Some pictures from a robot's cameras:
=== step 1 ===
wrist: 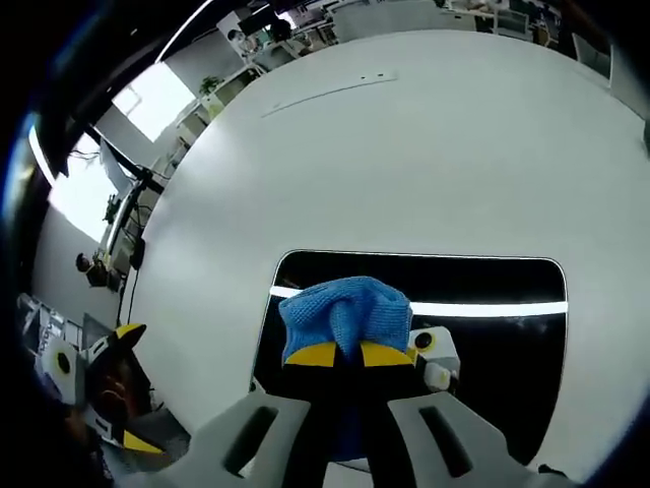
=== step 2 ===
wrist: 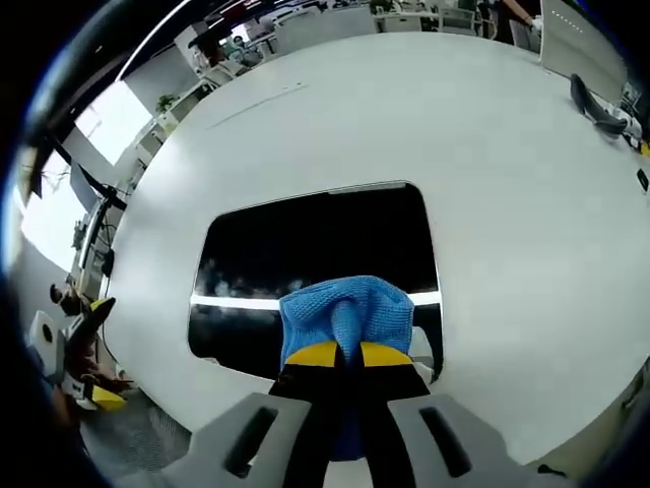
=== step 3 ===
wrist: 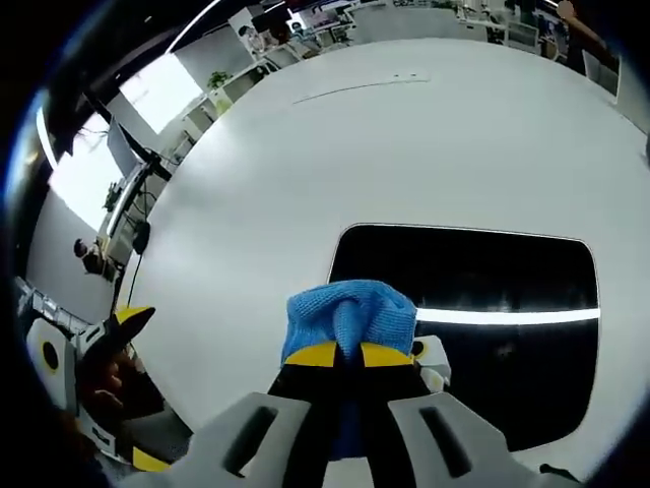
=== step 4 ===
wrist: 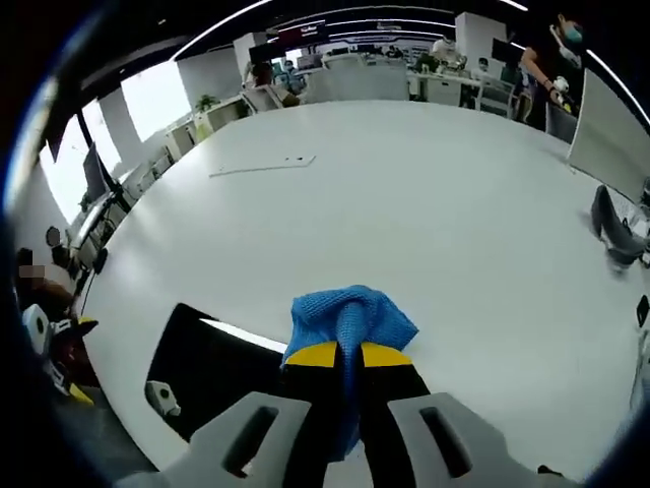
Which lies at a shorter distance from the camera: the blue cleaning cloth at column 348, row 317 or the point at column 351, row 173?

the blue cleaning cloth at column 348, row 317

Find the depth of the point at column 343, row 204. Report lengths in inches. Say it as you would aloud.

twelve inches

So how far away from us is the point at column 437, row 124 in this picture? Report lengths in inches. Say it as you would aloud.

twenty inches

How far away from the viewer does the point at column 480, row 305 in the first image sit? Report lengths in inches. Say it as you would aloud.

four inches

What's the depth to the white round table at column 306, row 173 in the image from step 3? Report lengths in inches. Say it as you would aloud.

nine inches

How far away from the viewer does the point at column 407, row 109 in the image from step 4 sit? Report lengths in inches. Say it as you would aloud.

twenty-four inches

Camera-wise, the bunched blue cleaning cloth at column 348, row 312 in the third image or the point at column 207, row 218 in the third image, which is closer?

the bunched blue cleaning cloth at column 348, row 312 in the third image

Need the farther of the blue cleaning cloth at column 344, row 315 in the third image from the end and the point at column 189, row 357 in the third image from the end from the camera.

the point at column 189, row 357 in the third image from the end

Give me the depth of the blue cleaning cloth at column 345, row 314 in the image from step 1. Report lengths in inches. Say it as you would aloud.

four inches

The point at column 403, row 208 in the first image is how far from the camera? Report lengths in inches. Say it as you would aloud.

six inches

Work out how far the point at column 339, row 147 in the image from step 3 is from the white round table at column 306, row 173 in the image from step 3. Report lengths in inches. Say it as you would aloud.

two inches

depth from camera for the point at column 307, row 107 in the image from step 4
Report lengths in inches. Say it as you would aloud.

thirty-one inches

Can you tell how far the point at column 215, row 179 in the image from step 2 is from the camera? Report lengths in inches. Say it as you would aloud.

eleven inches

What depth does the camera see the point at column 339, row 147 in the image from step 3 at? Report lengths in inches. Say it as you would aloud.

nine inches

